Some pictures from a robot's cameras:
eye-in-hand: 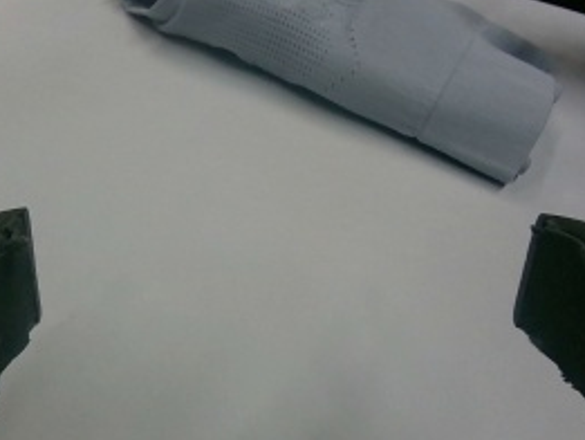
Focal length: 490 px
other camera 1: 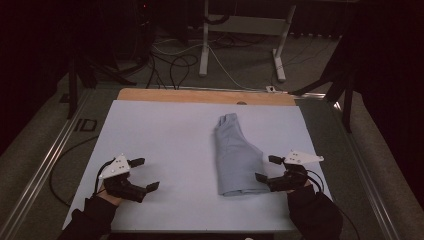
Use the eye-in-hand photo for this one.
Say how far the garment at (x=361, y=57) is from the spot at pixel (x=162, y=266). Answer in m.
0.17
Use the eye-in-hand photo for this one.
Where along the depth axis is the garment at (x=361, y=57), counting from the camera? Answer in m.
0.29
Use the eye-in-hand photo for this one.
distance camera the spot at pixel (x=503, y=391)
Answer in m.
0.19
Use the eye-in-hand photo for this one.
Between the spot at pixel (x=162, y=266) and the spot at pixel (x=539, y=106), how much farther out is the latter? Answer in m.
0.08
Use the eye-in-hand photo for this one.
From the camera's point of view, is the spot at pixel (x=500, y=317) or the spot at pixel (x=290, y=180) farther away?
spot at pixel (x=290, y=180)
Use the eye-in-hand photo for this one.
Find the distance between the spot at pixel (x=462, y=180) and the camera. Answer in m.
0.28
